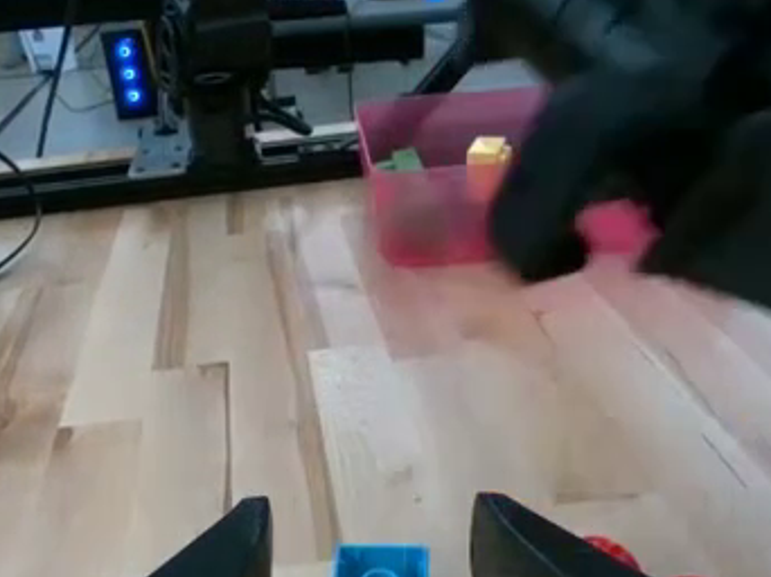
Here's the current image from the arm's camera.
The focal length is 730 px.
Is it a move to the right to line the TCP up with the small blue brick?
A) No
B) Yes
Answer: B
Along the gripper's forward direction, how far do the fingertips have left to the small blue brick?
A) 7 centimetres
B) 31 centimetres
C) 11 centimetres
D) 19 centimetres
Answer: C
What's the image-vertical offset of the small blue brick from the gripper's line in the wrist camera?
A) up 8 centimetres
B) down 8 centimetres
Answer: B
